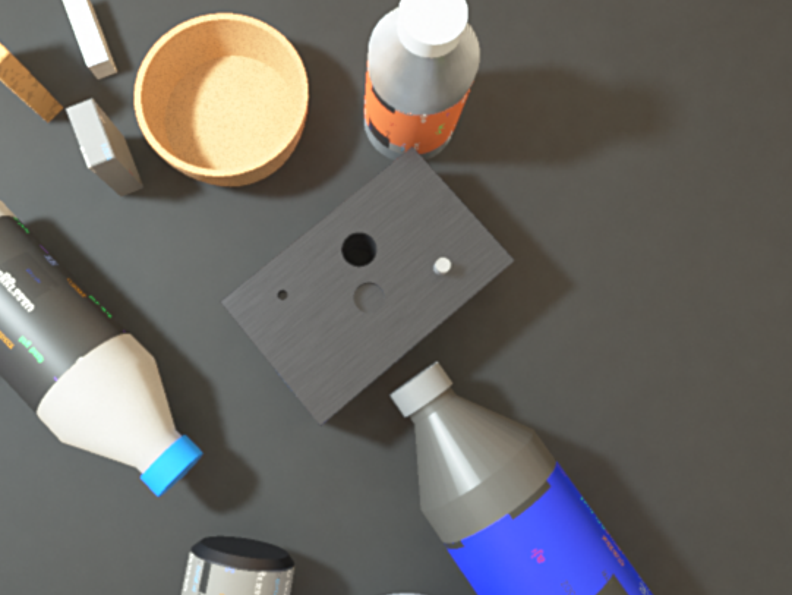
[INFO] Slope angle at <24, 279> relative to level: 32°
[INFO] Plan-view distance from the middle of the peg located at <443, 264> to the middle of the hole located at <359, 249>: 4.4 cm
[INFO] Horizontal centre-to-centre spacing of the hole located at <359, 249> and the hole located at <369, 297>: 2.6 cm
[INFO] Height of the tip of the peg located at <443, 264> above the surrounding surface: 1.0 cm
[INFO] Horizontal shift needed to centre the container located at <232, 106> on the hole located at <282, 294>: 12.0 cm
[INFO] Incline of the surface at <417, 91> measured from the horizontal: 60°
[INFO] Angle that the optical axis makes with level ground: 81°
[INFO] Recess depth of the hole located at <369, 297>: 0.5 cm
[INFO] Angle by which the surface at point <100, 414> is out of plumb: 64°
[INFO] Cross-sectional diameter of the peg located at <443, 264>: 0.7 cm
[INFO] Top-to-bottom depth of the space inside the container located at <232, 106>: 3.5 cm
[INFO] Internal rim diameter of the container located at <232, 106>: 9.0 cm
